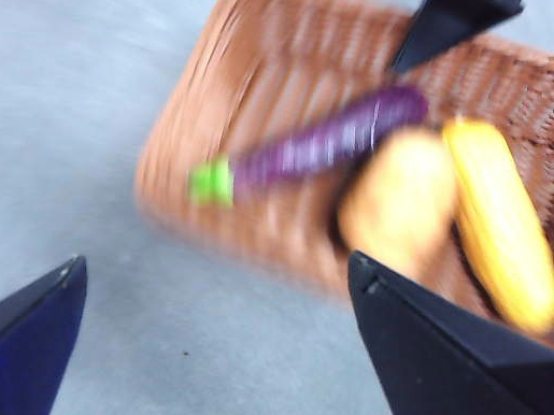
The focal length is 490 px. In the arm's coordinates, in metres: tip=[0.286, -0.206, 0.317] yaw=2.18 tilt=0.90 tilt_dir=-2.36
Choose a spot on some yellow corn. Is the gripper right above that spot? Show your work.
Yellow corn: at (507, 249)
Where the gripper would land: (302, 390)
Offset right in the image ~ 0.139 m
Offset up in the image ~ 0.064 m
Image right, in the arm's axes = (cos(yaw), sin(yaw)) = (cos(2.18), sin(2.18)) = (-0.572, 0.820)
Image up, in the arm's axes = (-sin(yaw), cos(yaw)) = (-0.820, -0.572)
Move = offset right * image right + offset up * image up = 0.139 * (-0.572, 0.820) + 0.064 * (-0.820, -0.572) = (-0.132, 0.077) m
Goal = tip + move = (0.286, -0.206) + (-0.132, 0.077) = (0.154, -0.129) m
Length of the move = sqrt((-0.132)**2 + 0.077**2) = 0.153 m
Lined up (within 0.02 m)? 0.153 >= 0.02, so no
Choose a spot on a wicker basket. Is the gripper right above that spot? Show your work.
Wicker basket: at (287, 51)
Where the gripper would land: (302, 390)
Offset right in the image ~ 0.020 m (measured parallel to the ground, though from here the point appears left of the landing spot)
Offset up in the image ~ 0.242 m
Image right, in the arm's axes = (cos(yaw), sin(yaw)) = (cos(2.18), sin(2.18)) = (-0.572, 0.820)
Image up, in the arm's axes = (-sin(yaw), cos(yaw)) = (-0.820, -0.572)
Move = offset right * image right + offset up * image up = 0.020 * (-0.572, 0.820) + 0.242 * (-0.820, -0.572) = (-0.210, -0.122) m
Goal = tip + move = (0.286, -0.206) + (-0.210, -0.122) = (0.076, -0.328) m
Length of the move = sqrt((-0.210)**2 + (-0.122)**2) = 0.243 m
Lined up (within 0.02 m)? 0.243 >= 0.02, so no
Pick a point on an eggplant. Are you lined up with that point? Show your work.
Eggplant: at (350, 134)
Where the gripper would land: (302, 390)
Offset right in the image ~ 0.058 m
Offset up in the image ~ 0.151 m
Image right, in the arm's axes = (cos(yaw), sin(yaw)) = (cos(2.18), sin(2.18)) = (-0.572, 0.820)
Image up, in the arm's axes = (-sin(yaw), cos(yaw)) = (-0.820, -0.572)
Move = offset right * image right + offset up * image up = 0.058 * (-0.572, 0.820) + 0.151 * (-0.820, -0.572) = (-0.157, -0.039) m
Goal = tip + move = (0.286, -0.206) + (-0.157, -0.039) = (0.129, -0.245) m
Length of the move = sqrt((-0.157)**2 + (-0.039)**2) = 0.162 m
Lined up (within 0.02 m)? 0.162 >= 0.02, so no
